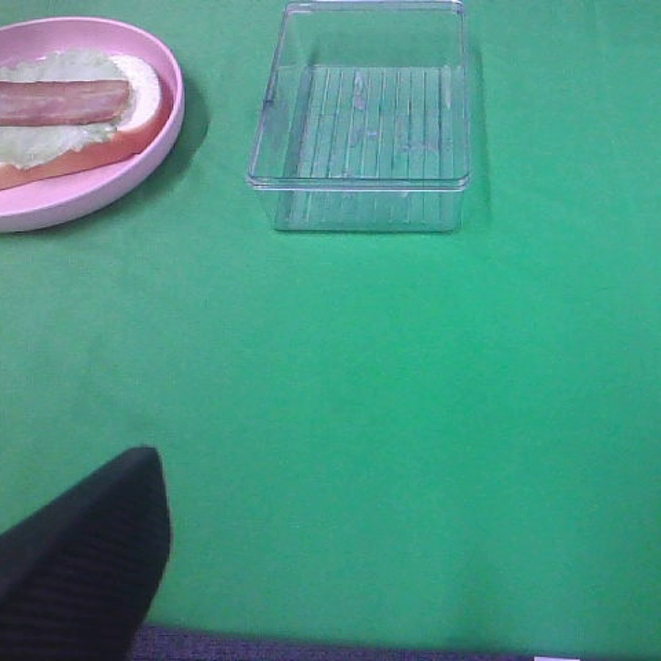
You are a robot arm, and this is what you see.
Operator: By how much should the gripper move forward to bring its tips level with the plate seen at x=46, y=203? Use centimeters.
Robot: It's 32.2 cm.
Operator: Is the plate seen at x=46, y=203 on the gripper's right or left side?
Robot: Left, no doubt.
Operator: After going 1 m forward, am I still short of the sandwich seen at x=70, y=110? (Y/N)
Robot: N
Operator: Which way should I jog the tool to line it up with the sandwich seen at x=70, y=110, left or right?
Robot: Left, judging by the image.
